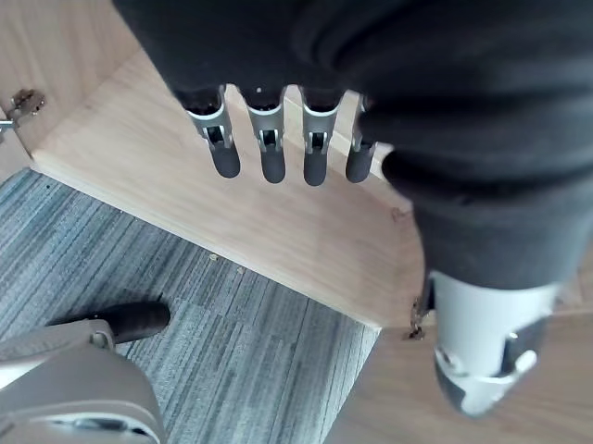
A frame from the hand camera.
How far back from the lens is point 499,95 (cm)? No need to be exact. 4 cm.
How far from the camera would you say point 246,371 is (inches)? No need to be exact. 23 in.
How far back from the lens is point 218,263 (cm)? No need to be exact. 62 cm.
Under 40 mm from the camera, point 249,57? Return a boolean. False
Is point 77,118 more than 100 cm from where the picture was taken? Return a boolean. False
